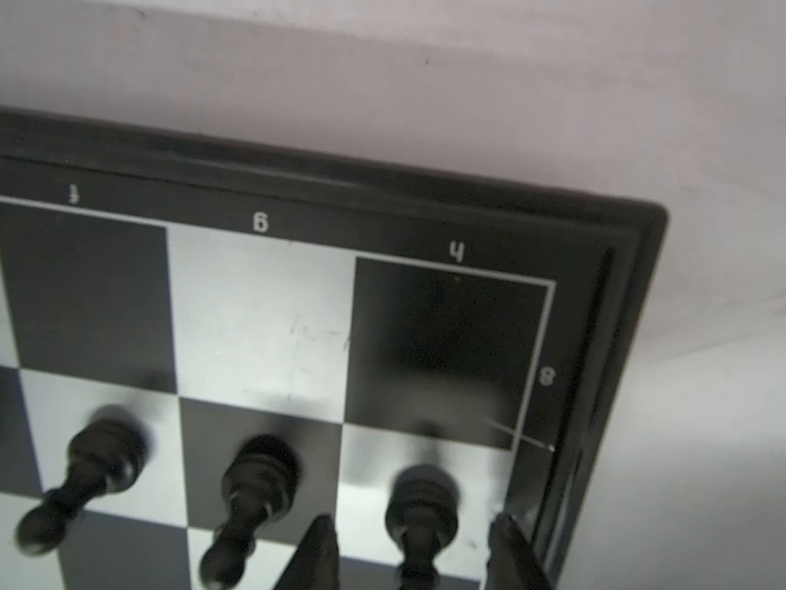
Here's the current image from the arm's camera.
Question: If the gripper moves 7.9 mm straight forward, do its fingertips overshoot the position level with the board at (234, 293)?
A: No
B: Yes
Answer: A

Question: Is the black pawn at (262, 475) aligned with the gripper's pointing axis to within 12 mm?
A: No
B: Yes
Answer: A

Question: The black pawn at (262, 475) needs to end up where the board at (234, 293) is; how far left/right, up/down and forward/back should it go by the camera's axes?
A: 3 mm to the left, then 36 mm down, then 8 mm back
B: 3 mm to the left, then 36 mm up, then 8 mm back
Answer: B

